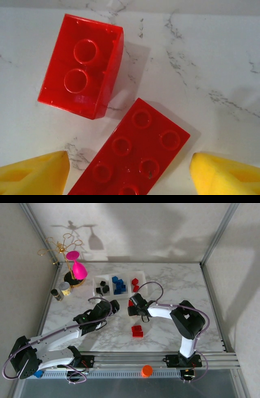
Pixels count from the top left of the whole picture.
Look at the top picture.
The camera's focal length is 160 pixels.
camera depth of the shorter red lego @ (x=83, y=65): 8 centimeters
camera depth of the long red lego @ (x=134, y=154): 8 centimeters
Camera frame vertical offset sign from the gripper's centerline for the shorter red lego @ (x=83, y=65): up
